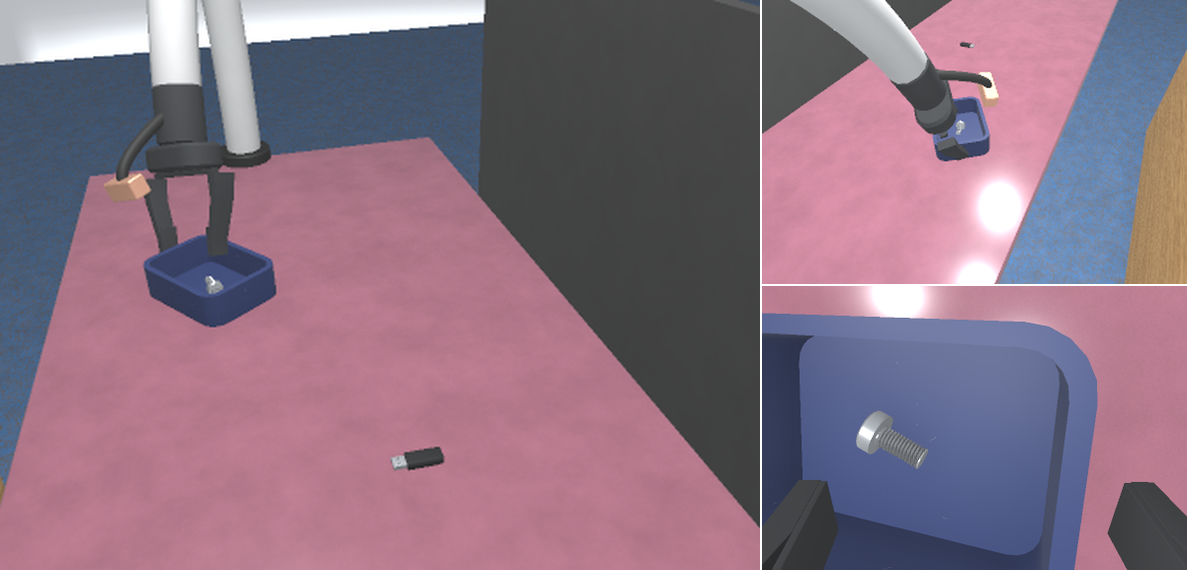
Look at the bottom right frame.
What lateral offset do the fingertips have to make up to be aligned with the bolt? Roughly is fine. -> 3 centimeters to the left
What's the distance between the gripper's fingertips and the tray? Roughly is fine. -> ~4 centimeters
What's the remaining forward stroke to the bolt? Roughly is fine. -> ~3 centimeters
